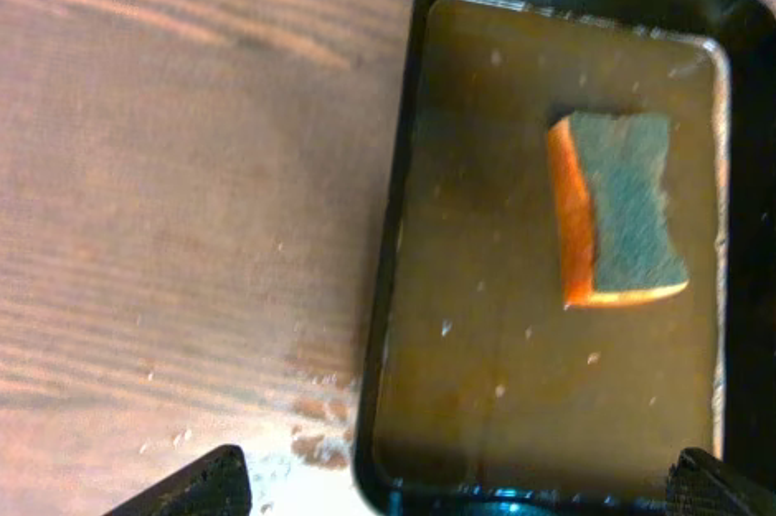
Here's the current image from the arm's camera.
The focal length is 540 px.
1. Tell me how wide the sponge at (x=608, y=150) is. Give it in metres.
0.051
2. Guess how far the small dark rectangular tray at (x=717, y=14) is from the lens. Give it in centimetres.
28.0
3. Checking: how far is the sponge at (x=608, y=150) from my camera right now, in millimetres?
254
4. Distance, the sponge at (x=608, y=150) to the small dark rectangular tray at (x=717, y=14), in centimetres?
10.6
